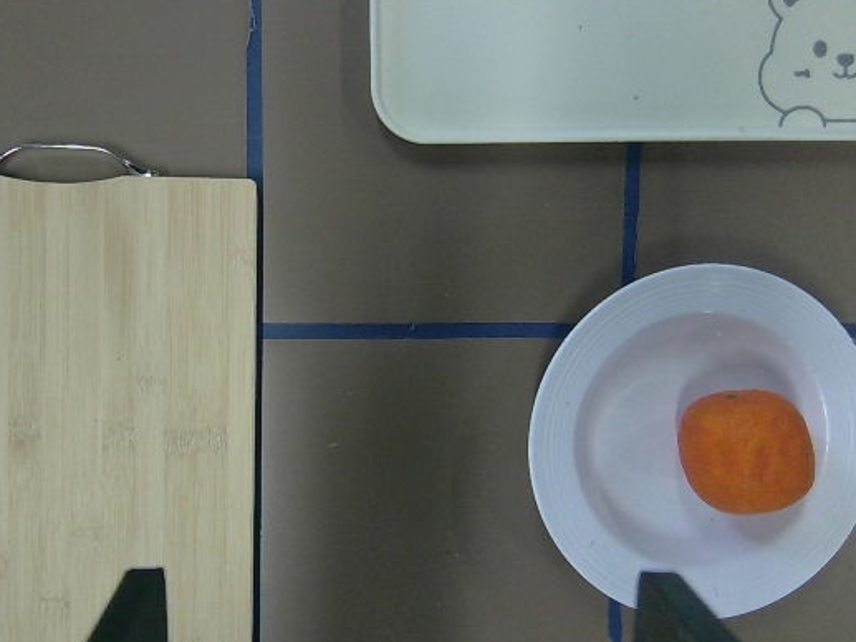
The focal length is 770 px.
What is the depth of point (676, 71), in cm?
48.5
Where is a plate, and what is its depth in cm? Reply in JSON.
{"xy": [687, 331], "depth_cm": 47.8}
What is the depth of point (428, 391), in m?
0.49
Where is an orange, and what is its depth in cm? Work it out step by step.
Pixel: (747, 455)
Endpoints: (743, 391), (750, 512)
Apparent span = sqrt((750 - 743)^2 + (512 - 391)^2) = 121 px
Actual span: about 7.0 cm
Distance = focal length * actual span / apparent span = 770 * 7.0 / 121 = 44.5 cm
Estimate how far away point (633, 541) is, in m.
0.48
